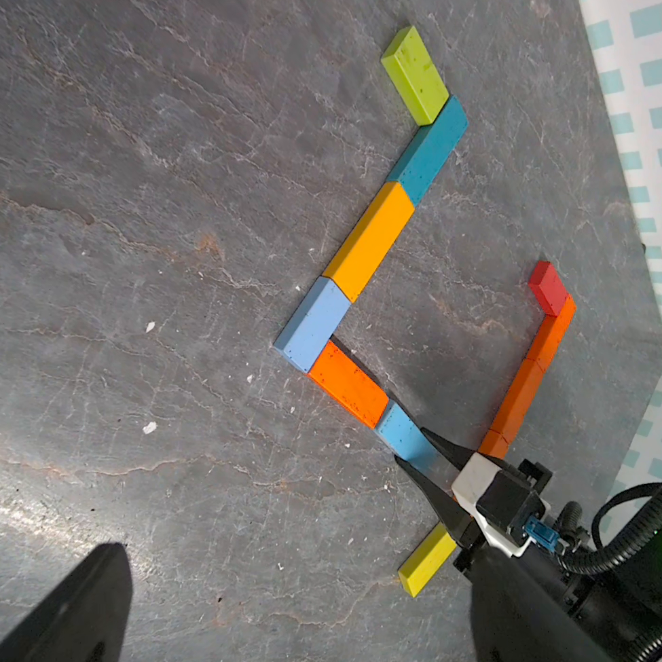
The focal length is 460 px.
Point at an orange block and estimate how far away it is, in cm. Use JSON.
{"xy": [333, 373], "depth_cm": 34.2}
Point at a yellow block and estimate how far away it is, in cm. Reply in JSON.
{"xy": [365, 248], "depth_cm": 33.9}
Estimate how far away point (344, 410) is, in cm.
37.5
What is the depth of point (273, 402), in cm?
33.2
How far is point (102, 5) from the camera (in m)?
0.23
